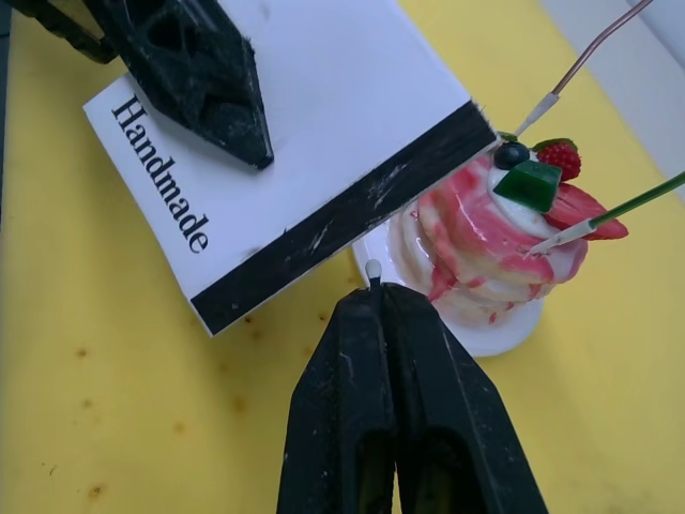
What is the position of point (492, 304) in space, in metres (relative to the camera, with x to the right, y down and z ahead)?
(0.077, 0.025, 0.217)

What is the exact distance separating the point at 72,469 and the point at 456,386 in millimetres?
153

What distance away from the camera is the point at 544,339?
0.257 m

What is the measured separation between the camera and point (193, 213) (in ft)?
0.343

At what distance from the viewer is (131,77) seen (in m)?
0.110

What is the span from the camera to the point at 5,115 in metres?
0.198

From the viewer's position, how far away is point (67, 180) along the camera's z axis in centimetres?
19.4

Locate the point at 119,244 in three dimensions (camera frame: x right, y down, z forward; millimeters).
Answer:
(-102, -5, 189)

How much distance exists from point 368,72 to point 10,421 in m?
0.169

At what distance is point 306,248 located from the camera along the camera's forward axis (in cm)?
10.0

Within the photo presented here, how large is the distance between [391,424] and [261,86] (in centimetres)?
8.3

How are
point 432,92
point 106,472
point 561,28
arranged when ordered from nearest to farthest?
point 432,92 < point 106,472 < point 561,28

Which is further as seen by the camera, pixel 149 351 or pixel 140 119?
pixel 149 351

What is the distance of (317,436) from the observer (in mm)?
61

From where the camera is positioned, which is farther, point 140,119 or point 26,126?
point 26,126

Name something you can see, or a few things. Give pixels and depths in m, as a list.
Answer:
- dark striking strip (344, 220): 0.099 m

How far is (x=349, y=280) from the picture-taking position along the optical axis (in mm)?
231

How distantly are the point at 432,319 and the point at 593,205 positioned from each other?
0.150m
